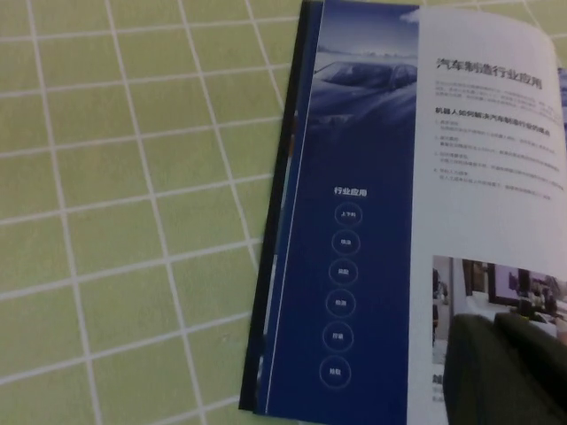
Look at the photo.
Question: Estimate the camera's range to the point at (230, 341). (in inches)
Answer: 12.3 in

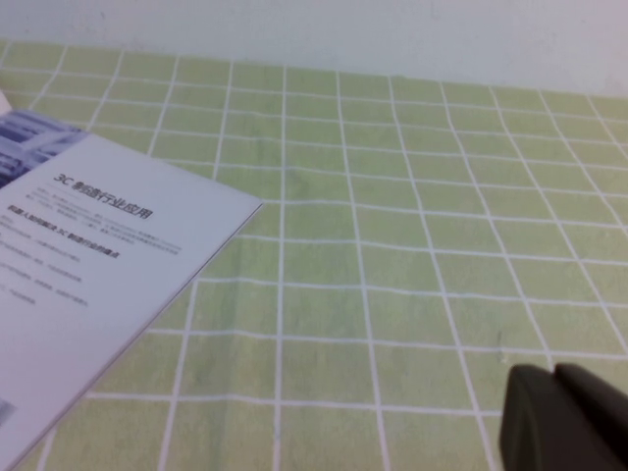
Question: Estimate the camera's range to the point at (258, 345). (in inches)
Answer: 11.6 in

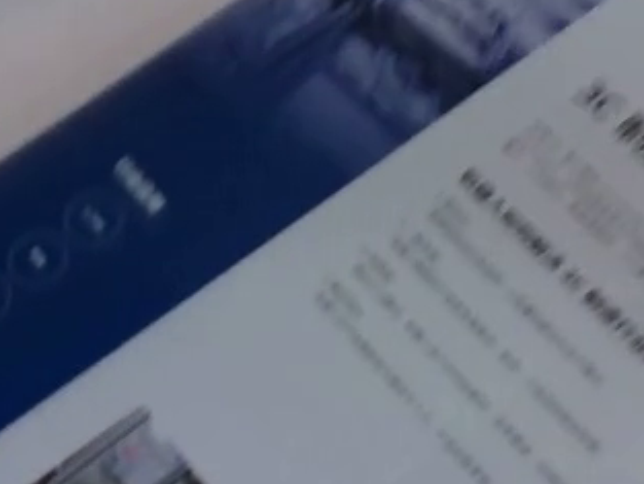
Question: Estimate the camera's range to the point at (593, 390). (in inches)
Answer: 10.9 in

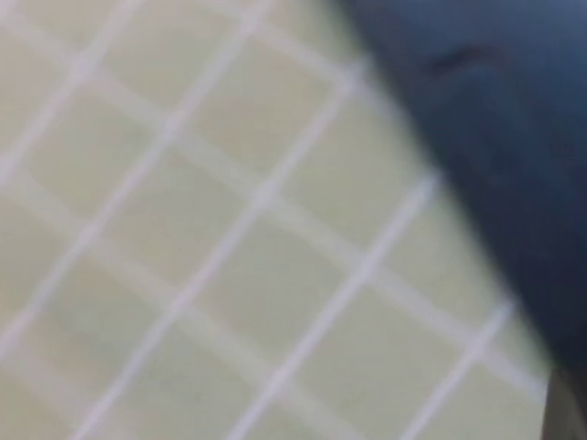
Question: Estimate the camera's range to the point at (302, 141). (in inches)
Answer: 12.6 in

